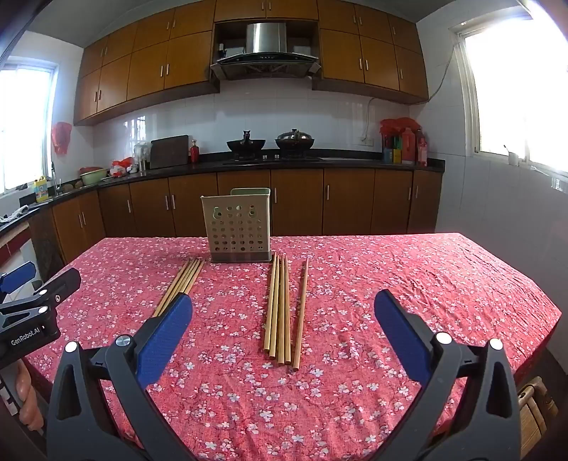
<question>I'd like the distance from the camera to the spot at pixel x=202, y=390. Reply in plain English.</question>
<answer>From the lens, the spot at pixel x=202, y=390 is about 0.17 m away.</answer>
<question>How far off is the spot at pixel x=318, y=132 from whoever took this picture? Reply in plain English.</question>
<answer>The distance from the camera to the spot at pixel x=318, y=132 is 1.91 m.</answer>
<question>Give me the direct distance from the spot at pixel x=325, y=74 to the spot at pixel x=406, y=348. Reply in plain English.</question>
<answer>The spot at pixel x=406, y=348 lies at a distance from the spot at pixel x=325, y=74 of about 1.89 m.</answer>
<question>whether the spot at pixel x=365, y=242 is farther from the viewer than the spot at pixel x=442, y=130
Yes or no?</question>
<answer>no</answer>
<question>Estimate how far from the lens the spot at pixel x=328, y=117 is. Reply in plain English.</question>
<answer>Along the camera's viewing axis, the spot at pixel x=328, y=117 is 1.87 m out.</answer>
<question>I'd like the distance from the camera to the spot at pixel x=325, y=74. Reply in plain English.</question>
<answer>Seen from the camera, the spot at pixel x=325, y=74 lies at a depth of 1.41 m.</answer>
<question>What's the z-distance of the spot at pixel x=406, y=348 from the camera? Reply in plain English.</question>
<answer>The distance between the lens and the spot at pixel x=406, y=348 is 0.07 m.</answer>
